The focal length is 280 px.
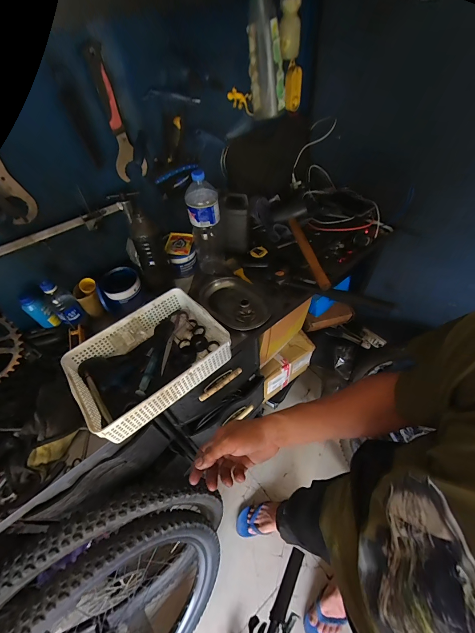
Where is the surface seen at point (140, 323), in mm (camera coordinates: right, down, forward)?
(-254, 18, 728)

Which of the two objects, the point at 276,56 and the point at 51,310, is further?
the point at 51,310

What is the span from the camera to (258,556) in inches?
44.79

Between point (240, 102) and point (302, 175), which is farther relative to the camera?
point (302, 175)

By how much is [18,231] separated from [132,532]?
2.487 feet

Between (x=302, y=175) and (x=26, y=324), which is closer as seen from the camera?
(x=26, y=324)

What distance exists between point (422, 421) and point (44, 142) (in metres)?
0.848

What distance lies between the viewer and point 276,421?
1.448 ft

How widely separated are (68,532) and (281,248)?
35.06 inches

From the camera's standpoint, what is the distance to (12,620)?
1.810ft

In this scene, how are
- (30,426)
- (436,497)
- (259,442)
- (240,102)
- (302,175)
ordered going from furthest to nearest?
(302,175) > (240,102) > (30,426) > (259,442) > (436,497)

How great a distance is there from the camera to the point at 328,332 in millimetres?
1368

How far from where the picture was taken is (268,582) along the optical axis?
1092mm

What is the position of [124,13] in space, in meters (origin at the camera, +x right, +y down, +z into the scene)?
(-0.199, -0.533, 0.489)

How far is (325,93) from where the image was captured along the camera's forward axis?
732 millimetres

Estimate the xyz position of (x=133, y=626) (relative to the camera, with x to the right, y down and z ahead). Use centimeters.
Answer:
(-35.7, 105.9, 95.1)

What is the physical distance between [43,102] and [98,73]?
119mm

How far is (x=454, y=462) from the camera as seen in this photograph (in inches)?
8.17

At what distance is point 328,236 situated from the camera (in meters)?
0.890

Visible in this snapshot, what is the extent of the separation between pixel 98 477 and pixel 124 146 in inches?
30.22

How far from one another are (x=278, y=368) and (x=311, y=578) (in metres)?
0.773

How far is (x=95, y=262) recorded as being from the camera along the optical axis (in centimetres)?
76.6

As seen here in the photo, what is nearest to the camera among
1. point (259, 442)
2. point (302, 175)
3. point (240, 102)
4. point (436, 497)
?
point (436, 497)
